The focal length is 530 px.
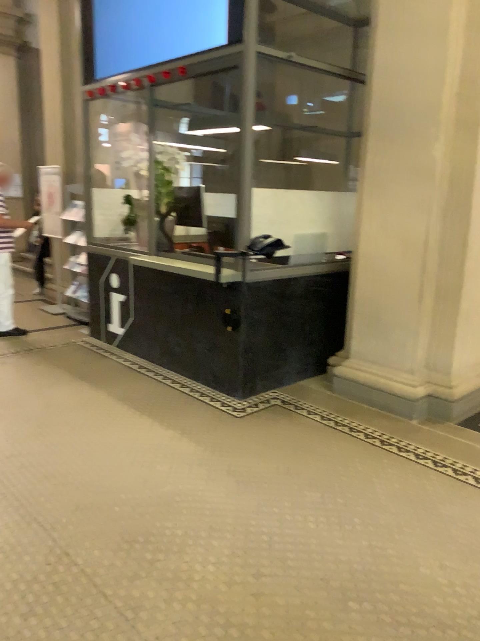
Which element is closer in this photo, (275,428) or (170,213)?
(275,428)

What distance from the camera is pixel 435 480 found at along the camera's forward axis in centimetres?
293

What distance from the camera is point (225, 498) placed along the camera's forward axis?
2721mm

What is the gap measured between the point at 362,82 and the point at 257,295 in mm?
1713

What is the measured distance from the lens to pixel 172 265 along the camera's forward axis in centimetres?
413

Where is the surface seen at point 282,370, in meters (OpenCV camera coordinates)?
(0.34, 0.43, 4.35)

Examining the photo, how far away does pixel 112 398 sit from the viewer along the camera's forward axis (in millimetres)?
4000

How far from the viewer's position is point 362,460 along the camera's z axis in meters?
3.15

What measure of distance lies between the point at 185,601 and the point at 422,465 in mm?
1675

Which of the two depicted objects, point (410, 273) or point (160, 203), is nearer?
point (410, 273)

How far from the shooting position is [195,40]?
4.05 meters

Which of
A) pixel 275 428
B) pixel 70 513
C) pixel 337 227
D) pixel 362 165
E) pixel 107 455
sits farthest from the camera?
pixel 337 227

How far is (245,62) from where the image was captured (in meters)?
3.55

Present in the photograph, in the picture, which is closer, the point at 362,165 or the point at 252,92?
the point at 252,92

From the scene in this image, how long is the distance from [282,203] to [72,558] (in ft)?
9.28

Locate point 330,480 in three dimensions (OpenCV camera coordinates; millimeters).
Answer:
(490, 891, 2916)

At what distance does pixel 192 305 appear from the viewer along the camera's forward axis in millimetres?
4316

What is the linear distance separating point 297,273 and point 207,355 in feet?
3.22

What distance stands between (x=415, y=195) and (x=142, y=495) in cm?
259

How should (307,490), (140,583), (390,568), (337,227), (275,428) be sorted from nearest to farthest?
(140,583) → (390,568) → (307,490) → (275,428) → (337,227)

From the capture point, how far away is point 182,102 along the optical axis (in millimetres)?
4527

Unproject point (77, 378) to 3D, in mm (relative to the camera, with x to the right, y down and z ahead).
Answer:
(-1353, 492, 4383)

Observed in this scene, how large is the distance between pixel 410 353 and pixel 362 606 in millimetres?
2129
